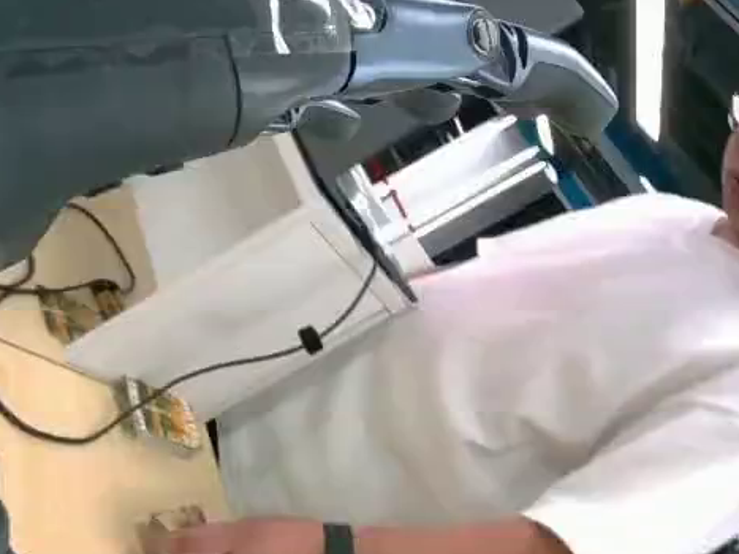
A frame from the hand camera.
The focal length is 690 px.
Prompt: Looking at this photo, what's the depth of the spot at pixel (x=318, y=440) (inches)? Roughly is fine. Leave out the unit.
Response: 29

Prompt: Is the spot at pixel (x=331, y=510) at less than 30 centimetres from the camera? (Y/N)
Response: N

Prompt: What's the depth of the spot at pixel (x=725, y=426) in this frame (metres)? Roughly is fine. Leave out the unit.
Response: 0.56

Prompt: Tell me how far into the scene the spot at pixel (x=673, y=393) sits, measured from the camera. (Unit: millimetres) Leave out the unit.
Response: 611

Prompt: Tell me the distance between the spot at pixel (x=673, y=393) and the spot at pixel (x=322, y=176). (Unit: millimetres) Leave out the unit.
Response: 373

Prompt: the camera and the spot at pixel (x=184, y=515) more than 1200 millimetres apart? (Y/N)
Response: N

